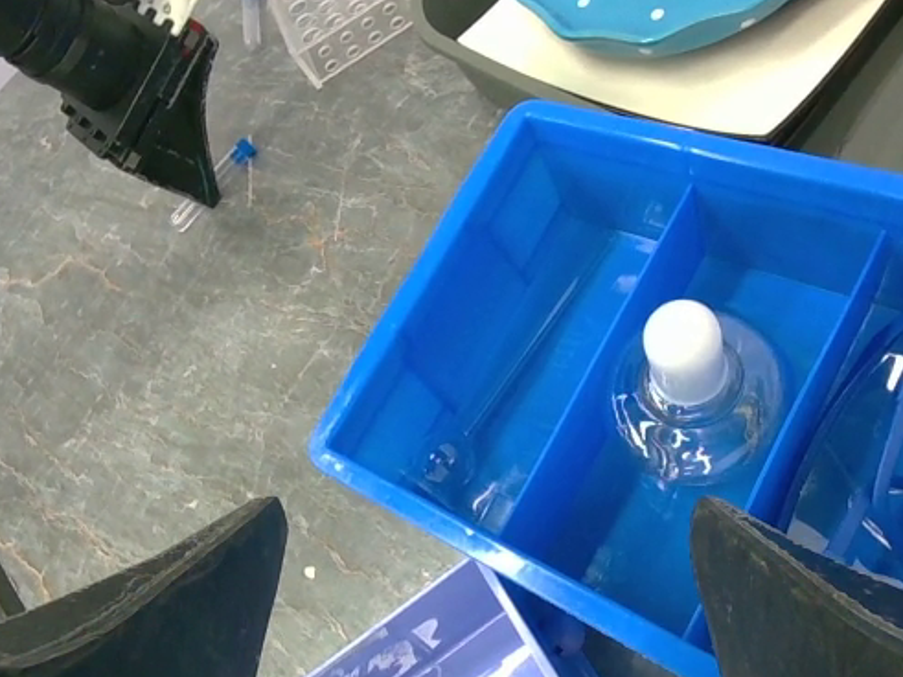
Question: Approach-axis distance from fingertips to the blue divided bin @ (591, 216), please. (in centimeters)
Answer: The blue divided bin @ (591, 216) is 25.2 centimeters ahead.

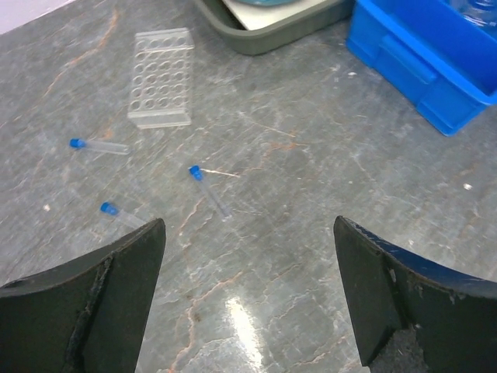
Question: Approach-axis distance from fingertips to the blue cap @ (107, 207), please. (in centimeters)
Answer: The blue cap @ (107, 207) is 14.6 centimeters ahead.

